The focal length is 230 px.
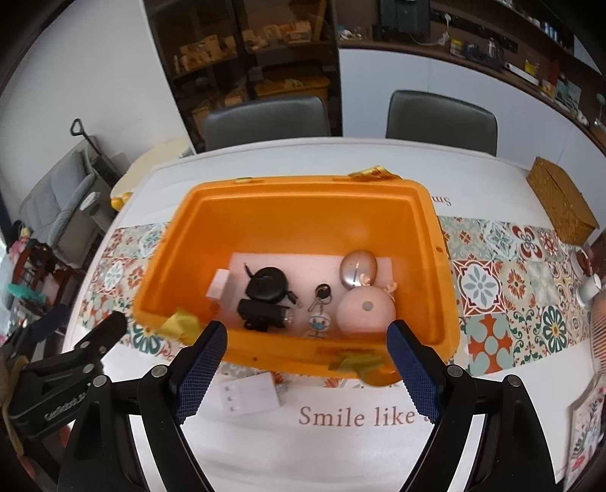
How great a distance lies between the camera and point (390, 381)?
15.2cm

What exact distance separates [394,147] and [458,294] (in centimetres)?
42.2

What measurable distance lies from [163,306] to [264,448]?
8.45 inches

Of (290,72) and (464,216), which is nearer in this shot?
(464,216)

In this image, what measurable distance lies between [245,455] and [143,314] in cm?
21.8

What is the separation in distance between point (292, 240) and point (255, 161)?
1.126 ft

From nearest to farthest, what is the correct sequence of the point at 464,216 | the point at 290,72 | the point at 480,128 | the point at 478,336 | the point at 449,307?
the point at 449,307 → the point at 478,336 → the point at 464,216 → the point at 480,128 → the point at 290,72

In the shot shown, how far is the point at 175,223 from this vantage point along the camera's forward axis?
0.244 m

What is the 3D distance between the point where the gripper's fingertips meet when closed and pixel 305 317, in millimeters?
184

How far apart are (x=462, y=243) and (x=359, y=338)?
0.887 ft

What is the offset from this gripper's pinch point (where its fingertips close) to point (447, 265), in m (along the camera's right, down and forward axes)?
(0.120, -0.032, 0.046)

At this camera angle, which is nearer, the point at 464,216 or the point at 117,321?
the point at 117,321

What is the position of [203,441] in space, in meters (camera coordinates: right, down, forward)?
(-0.143, 0.249, 0.227)

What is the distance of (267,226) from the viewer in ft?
1.024

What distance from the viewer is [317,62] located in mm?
1063

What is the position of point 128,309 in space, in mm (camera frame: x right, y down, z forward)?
(-348, 95, 354)

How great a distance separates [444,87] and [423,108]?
1.575 ft

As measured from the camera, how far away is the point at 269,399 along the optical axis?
0.246m

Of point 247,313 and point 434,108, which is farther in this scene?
point 434,108

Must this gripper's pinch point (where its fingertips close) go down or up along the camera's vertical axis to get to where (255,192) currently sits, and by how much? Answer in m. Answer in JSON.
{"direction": "up", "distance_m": 0.119}

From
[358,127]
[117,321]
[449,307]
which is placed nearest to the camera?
[117,321]

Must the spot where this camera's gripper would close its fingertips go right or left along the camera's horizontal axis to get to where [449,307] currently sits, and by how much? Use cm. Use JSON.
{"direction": "right", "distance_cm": 11.0}

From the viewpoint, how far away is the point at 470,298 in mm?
299

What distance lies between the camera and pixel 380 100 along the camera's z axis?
813 mm

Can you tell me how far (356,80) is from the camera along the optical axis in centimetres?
74.7

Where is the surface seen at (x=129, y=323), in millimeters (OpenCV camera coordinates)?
(-336, 118, 338)

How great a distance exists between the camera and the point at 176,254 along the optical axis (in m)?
0.238
